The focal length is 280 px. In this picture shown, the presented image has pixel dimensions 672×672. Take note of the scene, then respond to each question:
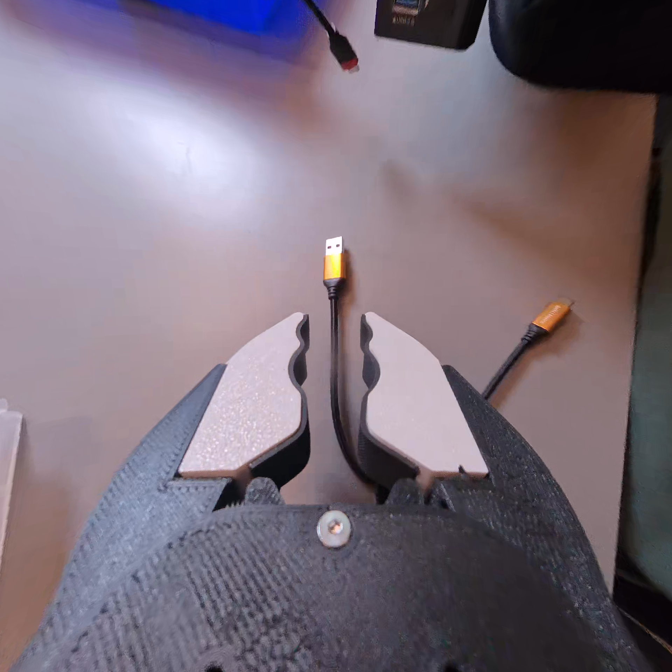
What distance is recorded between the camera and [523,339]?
0.173 meters

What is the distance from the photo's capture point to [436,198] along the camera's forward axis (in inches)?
7.78

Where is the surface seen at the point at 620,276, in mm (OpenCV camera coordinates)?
(186, -39, 185)

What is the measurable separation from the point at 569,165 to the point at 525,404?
6.86 inches

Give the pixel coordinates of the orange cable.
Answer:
(336, 382)

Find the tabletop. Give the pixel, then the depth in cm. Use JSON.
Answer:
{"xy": [145, 218], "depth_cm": 19.6}

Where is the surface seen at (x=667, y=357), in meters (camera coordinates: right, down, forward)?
(0.188, 0.012, 0.160)

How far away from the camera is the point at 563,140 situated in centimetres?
20.6

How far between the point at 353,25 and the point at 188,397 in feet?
1.026

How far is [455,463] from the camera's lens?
65mm

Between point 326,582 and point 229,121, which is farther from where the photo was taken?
point 229,121

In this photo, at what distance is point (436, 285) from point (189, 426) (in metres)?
0.163

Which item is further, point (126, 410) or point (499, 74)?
point (499, 74)

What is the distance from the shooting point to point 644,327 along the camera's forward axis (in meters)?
0.172

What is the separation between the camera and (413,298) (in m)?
0.183

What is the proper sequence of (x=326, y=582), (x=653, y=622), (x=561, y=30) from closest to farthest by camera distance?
(x=326, y=582), (x=653, y=622), (x=561, y=30)

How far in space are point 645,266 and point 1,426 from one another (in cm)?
39.6

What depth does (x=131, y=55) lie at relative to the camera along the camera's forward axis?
224 millimetres

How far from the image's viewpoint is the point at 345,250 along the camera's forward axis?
0.625ft
